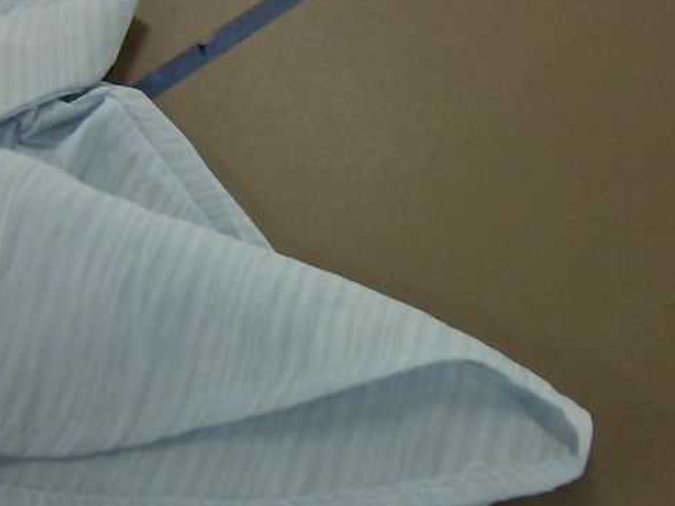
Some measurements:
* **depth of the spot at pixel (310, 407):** 6.5 inches.
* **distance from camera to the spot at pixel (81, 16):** 8.9 inches.
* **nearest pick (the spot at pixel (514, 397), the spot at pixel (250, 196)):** The spot at pixel (514, 397).
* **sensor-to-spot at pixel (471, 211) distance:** 7.7 inches.
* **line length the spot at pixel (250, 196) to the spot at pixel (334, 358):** 2.6 inches.
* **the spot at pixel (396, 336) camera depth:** 6.5 inches.
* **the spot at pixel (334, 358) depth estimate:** 6.5 inches.
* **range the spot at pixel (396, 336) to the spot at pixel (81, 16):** 6.3 inches.
